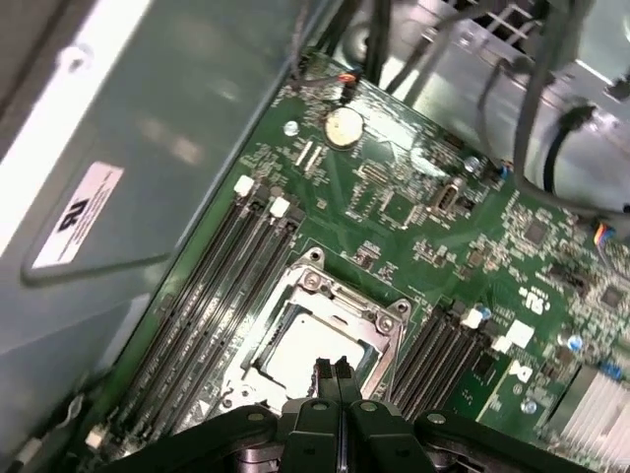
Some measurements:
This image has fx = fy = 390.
How much distance lies between the surface at x=98, y=447 and the surface at x=594, y=334, point to point, in cm? Digits only.
=> 28.4
What distance separates the surface at x=488, y=361 from the cpu cover at x=340, y=296, in cm? Digits only.
=> 8.3
the camera and the cpu cover at x=340, y=296 less than 9.2 centimeters apart? Reply YES or NO.
=> NO
